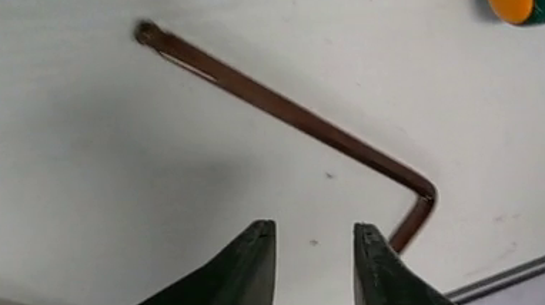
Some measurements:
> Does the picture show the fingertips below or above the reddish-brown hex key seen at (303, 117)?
below
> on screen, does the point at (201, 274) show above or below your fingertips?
below
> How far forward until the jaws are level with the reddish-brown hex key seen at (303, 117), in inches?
roughly 2.8 inches
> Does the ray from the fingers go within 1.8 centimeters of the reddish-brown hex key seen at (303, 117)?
no
